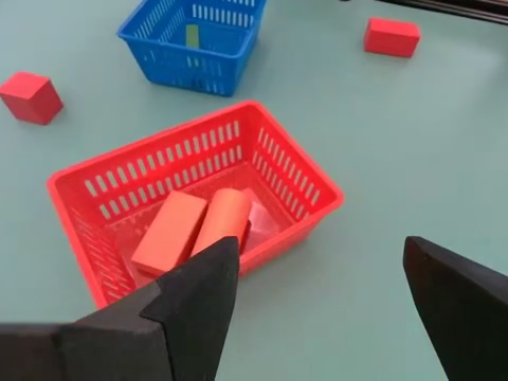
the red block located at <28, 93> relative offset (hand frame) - left 227 mm; up 38 mm; forward 193 mm
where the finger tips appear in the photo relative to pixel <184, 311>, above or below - above
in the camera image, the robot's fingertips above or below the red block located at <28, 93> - below
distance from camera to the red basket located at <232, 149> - 289 mm
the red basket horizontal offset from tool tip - left 60 mm
